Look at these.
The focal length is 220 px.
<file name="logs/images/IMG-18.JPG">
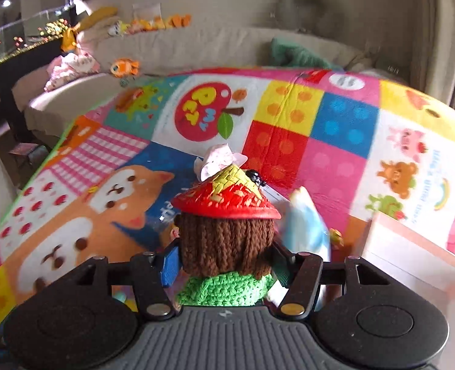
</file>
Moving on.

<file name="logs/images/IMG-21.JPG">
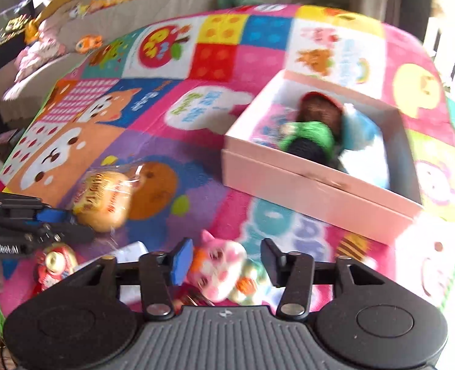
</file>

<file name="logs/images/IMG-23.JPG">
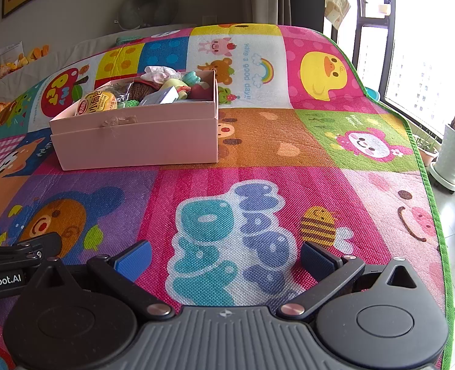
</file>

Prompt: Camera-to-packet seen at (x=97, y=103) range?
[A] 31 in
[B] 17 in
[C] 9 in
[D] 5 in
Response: C

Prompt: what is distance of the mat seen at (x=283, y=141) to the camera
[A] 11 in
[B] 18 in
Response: A

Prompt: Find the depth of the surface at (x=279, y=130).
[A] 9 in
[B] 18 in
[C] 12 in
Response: C

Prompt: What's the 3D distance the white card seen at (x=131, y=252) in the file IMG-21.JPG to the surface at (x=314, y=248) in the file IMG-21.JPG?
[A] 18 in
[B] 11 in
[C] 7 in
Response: C

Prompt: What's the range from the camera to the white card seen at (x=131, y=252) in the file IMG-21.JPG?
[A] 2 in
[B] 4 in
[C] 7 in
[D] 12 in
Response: C

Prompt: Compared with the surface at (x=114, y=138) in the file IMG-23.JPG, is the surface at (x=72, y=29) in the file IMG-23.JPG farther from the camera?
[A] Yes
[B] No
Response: A

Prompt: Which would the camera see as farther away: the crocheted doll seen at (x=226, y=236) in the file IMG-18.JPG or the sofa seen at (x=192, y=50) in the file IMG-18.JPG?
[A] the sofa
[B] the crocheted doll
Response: A

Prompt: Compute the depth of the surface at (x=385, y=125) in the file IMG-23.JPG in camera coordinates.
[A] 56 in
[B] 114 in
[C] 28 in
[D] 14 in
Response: D

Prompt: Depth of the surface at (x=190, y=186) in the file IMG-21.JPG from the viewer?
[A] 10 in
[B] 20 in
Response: A

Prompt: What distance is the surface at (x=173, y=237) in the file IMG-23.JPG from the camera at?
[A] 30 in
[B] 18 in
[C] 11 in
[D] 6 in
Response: D

